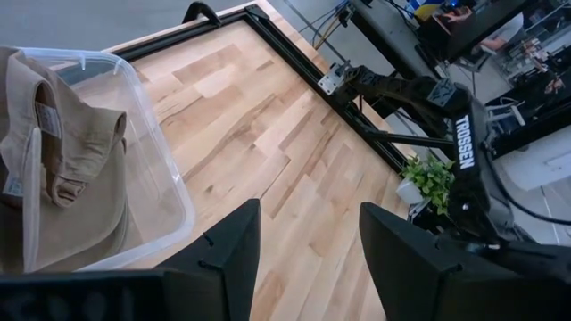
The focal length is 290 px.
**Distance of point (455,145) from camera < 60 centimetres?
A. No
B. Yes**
B

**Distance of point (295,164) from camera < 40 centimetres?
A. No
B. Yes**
A

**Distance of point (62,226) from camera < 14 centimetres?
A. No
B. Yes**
A

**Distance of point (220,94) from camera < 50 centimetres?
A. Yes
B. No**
B

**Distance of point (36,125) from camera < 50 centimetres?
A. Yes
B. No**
A

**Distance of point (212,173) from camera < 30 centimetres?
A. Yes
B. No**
B

